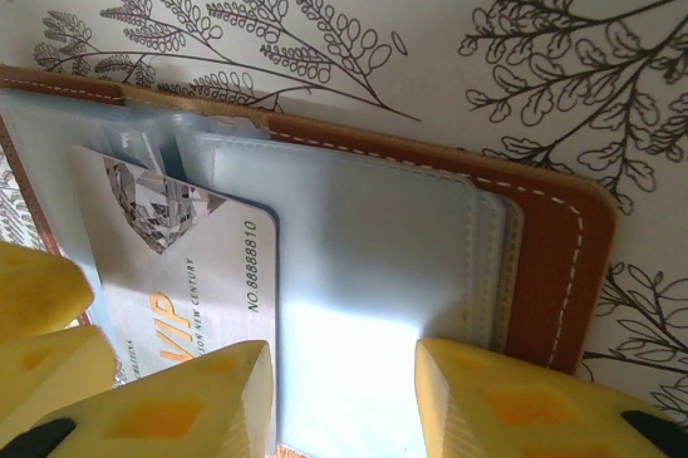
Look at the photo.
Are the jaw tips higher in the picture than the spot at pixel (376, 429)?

yes

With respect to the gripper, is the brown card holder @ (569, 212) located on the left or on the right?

right

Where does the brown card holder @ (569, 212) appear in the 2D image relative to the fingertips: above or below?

above

